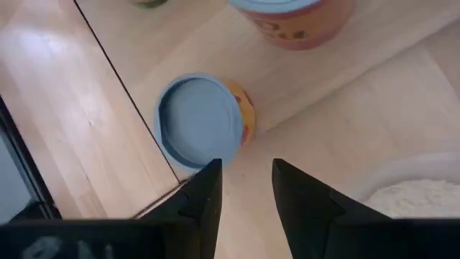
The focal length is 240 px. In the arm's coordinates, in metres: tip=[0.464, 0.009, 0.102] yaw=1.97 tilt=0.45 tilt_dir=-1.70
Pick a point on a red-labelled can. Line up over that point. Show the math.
Red-labelled can: at (299, 24)
Spot straight below the gripper: (288, 135)
Offset right in the picture ≈ 0.019 m
Offset up in the picture ≈ 0.063 m
Picture right, in the arm's axes = (cos(yaw), sin(yaw)) = (cos(1.97), sin(1.97)) = (-0.389, 0.921)
Picture up, in the arm's axes = (-sin(yaw), cos(yaw)) = (-0.921, -0.389)
Move = offset right * picture right + offset up * picture up = 0.019 * (-0.389, 0.921) + 0.063 * (-0.921, -0.389) = (-0.065, -0.007) m
Goal = tip + move = (0.464, 0.009) + (-0.065, -0.007) = (0.399, 0.002) m
Length of the move = sqrt((-0.065)^2 + (-0.007)^2) = 0.065 m
Lined up already (within 0.02 m)? 0.065 >= 0.02, so no
